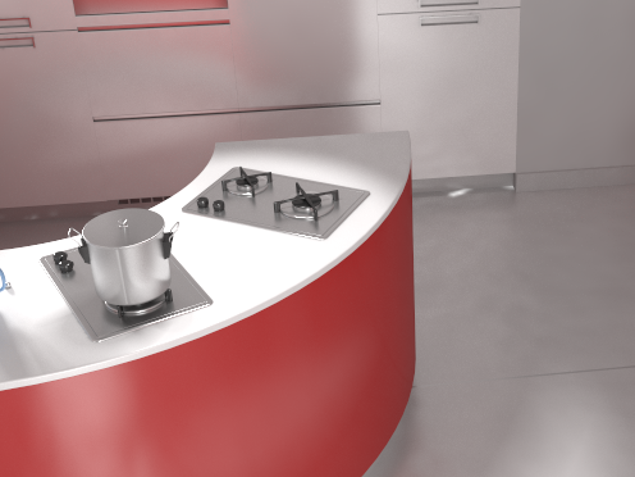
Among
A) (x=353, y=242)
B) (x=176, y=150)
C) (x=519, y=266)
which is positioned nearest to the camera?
(x=353, y=242)

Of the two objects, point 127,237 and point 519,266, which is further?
point 519,266

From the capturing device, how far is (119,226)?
274cm

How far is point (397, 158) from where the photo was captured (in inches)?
136

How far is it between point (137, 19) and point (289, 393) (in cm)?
220

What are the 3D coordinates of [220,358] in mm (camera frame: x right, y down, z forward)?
(-230, 288, 2779)

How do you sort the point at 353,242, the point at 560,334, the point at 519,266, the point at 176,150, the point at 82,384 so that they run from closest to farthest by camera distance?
the point at 82,384 < the point at 353,242 < the point at 560,334 < the point at 519,266 < the point at 176,150

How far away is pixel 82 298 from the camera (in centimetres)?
285

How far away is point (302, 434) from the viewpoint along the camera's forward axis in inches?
121

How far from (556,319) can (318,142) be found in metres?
1.24

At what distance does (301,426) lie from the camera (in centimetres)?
306

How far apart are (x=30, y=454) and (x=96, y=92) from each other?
2.39 metres

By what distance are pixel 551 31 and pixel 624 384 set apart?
5.44 ft

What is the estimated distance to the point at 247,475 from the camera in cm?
298

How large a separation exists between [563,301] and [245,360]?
6.04ft

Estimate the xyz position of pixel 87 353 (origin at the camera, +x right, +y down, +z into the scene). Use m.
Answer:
(-0.52, 0.26, 2.66)

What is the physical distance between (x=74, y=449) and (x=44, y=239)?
7.84 feet

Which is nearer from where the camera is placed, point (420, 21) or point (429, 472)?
point (429, 472)

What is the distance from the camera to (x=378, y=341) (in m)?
3.28

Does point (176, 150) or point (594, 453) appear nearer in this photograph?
point (594, 453)

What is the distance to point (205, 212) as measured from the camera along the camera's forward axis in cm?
321

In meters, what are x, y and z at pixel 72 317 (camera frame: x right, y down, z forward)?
(-0.58, 0.19, 2.79)

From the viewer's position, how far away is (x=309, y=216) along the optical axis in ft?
10.3
